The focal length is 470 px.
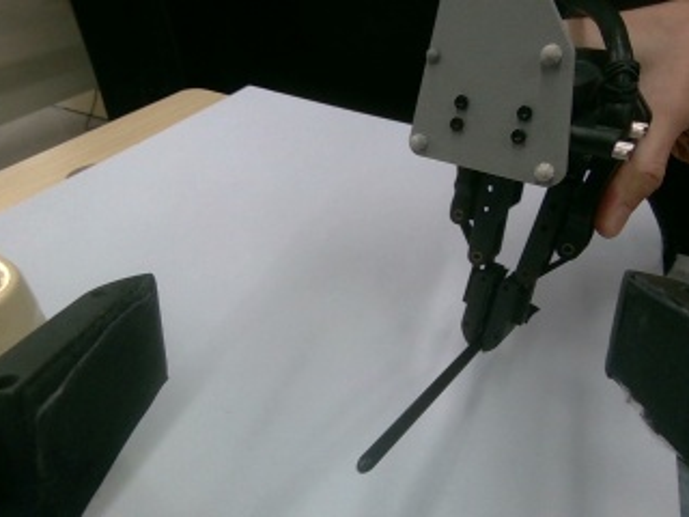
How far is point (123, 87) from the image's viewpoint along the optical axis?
1300 mm

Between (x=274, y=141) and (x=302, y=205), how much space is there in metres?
0.126

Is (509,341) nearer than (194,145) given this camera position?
Yes

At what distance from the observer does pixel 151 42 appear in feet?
4.247

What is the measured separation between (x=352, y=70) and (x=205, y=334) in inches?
37.33

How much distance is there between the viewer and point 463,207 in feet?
0.730

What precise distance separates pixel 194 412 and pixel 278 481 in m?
0.060

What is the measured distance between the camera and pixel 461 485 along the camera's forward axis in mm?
227

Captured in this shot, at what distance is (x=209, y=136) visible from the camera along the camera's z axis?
497mm

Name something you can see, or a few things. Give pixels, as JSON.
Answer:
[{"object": "pen", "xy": [414, 416]}]

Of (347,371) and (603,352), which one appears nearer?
(347,371)

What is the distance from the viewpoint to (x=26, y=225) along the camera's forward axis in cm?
36.1

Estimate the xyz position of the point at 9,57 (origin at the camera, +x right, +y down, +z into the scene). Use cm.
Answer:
(-97.2, -58.4, 133.0)

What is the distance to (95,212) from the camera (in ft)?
1.247

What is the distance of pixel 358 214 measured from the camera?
0.401m

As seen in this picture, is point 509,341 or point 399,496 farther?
point 509,341

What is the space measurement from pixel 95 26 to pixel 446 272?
1.234 metres

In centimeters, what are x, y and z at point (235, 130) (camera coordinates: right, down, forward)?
(-12.0, -14.1, 51.2)
